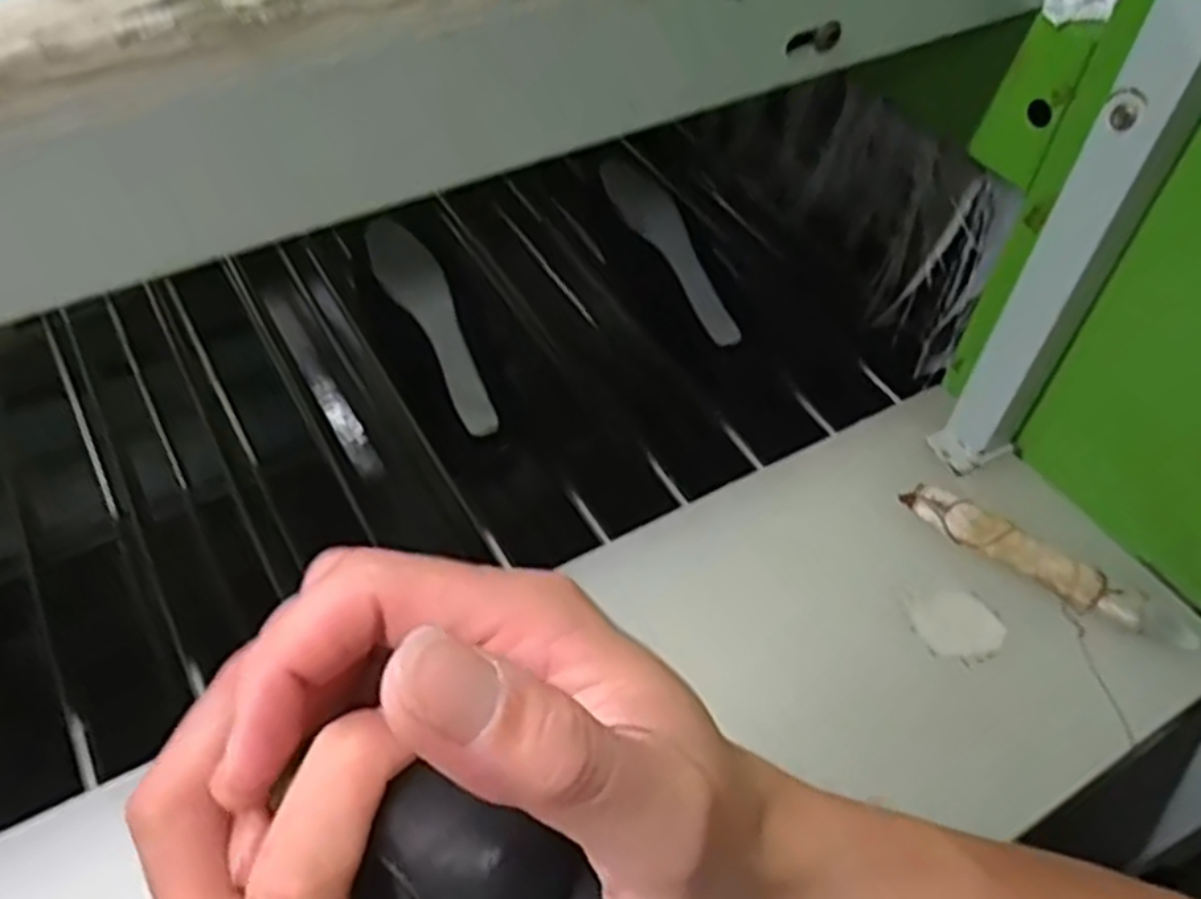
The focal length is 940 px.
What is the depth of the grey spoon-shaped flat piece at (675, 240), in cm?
71.8
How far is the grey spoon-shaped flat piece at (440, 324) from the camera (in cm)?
65.9
